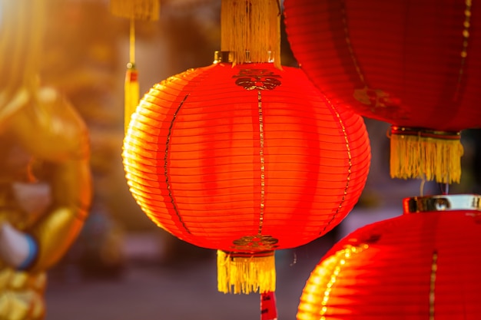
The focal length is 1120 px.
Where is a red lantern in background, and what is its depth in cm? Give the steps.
Pixel: (243, 163)
Opposite edges: (126, 143), (363, 184)
Size in the image = √((363 - 126)² + (184 - 143)²) = 241 px
Actual size ≈ 29.3 cm
Depth = focal length · actual size / size in the image = 1120 · 29.3 / 241 = 136.2 cm
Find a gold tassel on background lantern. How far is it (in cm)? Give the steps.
Pixel: (426, 154)
Opposite edges: (390, 148), (460, 160)
Size in the image = √((460 - 390)² + (160 - 148)²) = 71 px
Actual size ≈ 7.7 cm
Depth = focal length · actual size / size in the image = 1120 · 7.7 / 71 = 121.5 cm
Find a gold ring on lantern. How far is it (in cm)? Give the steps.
Pixel: (425, 133)
Opposite edges: (391, 130), (460, 136)
Size in the image = √((460 - 391)² + (136 - 130)²) = 69 px
Actual size ≈ 7.5 cm
Depth = focal length · actual size / size in the image = 1120 · 7.5 / 69 = 121.7 cm
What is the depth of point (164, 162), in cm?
136.0
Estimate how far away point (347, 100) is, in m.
1.193
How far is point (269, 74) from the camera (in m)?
1.398
